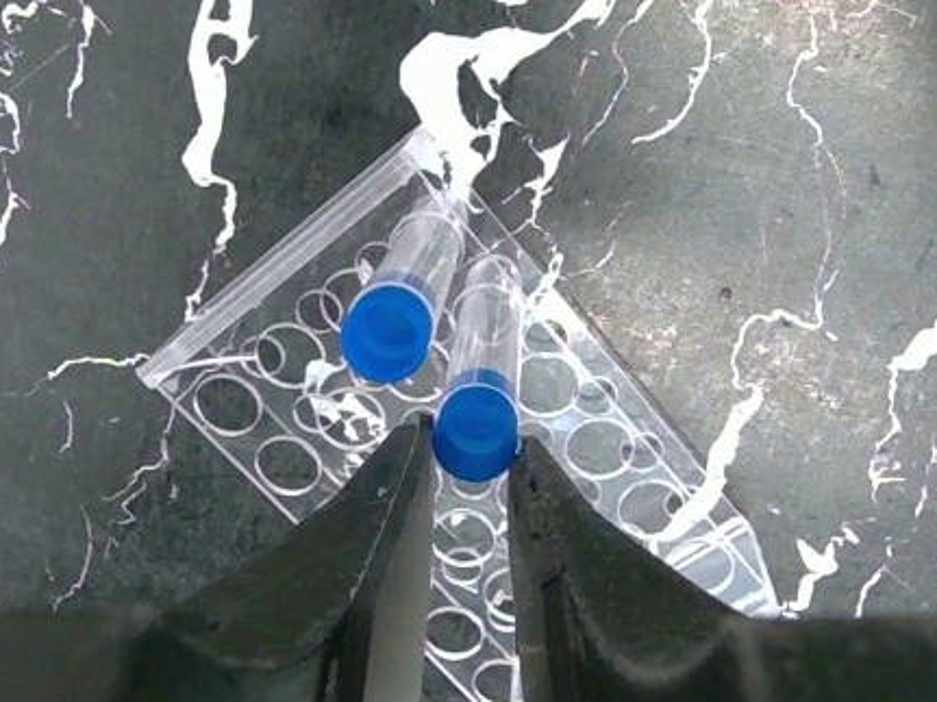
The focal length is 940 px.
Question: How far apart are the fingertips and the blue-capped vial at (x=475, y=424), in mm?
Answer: 14 mm

